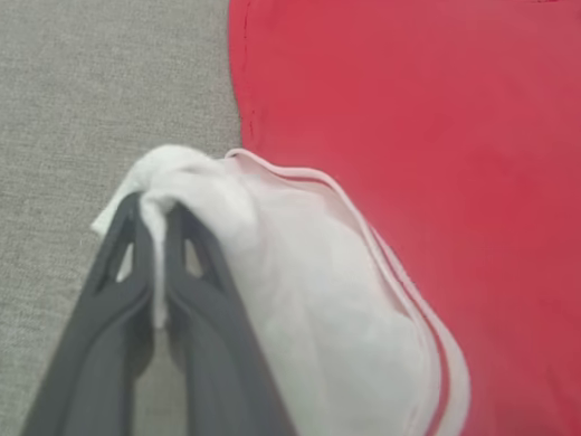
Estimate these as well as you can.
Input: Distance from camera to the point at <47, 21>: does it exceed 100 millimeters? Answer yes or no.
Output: yes
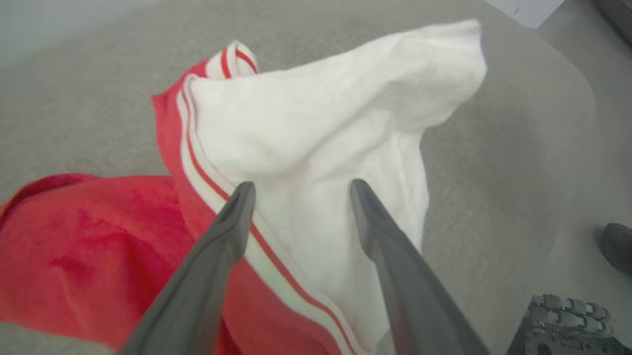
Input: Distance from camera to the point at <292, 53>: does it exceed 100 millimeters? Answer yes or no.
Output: yes
